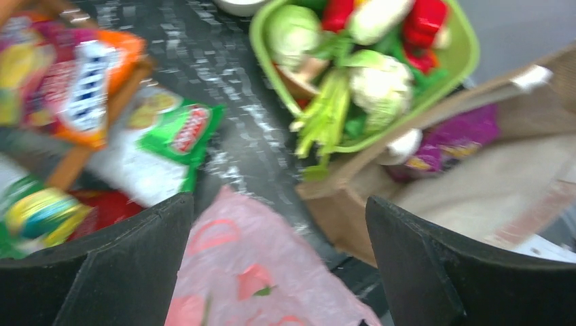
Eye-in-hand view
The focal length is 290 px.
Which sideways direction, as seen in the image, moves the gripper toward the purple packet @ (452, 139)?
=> right
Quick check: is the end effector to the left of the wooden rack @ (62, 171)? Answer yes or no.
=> no
